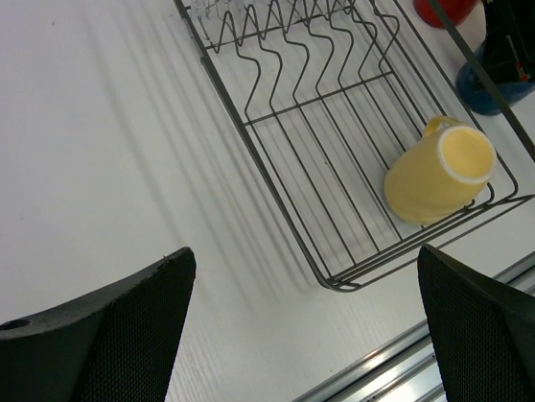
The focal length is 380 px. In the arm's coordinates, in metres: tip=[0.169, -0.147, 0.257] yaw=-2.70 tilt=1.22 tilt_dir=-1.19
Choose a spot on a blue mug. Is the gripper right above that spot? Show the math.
Blue mug: at (517, 91)
Going straight down, the gripper lands at: (264, 304)
Gap right in the picture ≈ 0.296 m
Gap up in the picture ≈ 0.252 m
Picture right, in the arm's axes = (cos(yaw), sin(yaw)) = (cos(-2.70), sin(-2.70)) = (-0.904, -0.427)
Picture up, in the arm's axes = (-sin(yaw), cos(yaw)) = (0.427, -0.904)
Move = gap right · picture right + gap up · picture up = 0.296 · (-0.904, -0.427) + 0.252 · (0.427, -0.904) = (-0.160, -0.354) m
Goal = tip + move = (0.169, -0.147) + (-0.160, -0.354) = (0.009, -0.501) m
Distance to move = √((-0.160)² + (-0.354)²) = 0.388 m
Lined up (within 0.02 m)? 0.388 ≥ 0.02, so no
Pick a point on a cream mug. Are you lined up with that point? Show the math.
Cream mug: at (438, 172)
Going straight down, the gripper lands at: (264, 304)
Gap right in the picture ≈ 0.140 m
Gap up in the picture ≈ 0.103 m
Picture right, in the arm's axes = (cos(yaw), sin(yaw)) = (cos(-2.70), sin(-2.70)) = (-0.904, -0.427)
Picture up, in the arm's axes = (-sin(yaw), cos(yaw)) = (0.427, -0.904)
Move = gap right · picture right + gap up · picture up = 0.140 · (-0.904, -0.427) + 0.103 · (0.427, -0.904) = (-0.083, -0.153) m
Goal = tip + move = (0.169, -0.147) + (-0.083, -0.153) = (0.086, -0.300) m
Distance to move = √((-0.083)² + (-0.153)²) = 0.174 m
Lined up (within 0.02 m)? 0.174 ≥ 0.02, so no
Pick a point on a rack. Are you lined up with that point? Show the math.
Rack: at (246, 121)
Going straight down, the gripper lands at: (264, 304)
Gap right in the picture ≈ -0.027 m
Gap up in the picture ≈ 0.207 m
Picture right, in the arm's axes = (cos(yaw), sin(yaw)) = (cos(-2.70), sin(-2.70)) = (-0.904, -0.427)
Picture up, in the arm's axes = (-sin(yaw), cos(yaw)) = (0.427, -0.904)
Move = gap right · picture right + gap up · picture up = -0.027 · (-0.904, -0.427) + 0.207 · (0.427, -0.904) = (0.113, -0.176) m
Goal = tip + move = (0.169, -0.147) + (0.113, -0.176) = (0.282, -0.323) m
Distance to move = √(0.113² + (-0.176)²) = 0.209 m
Lined up (within 0.02 m)? 0.209 ≥ 0.02, so no
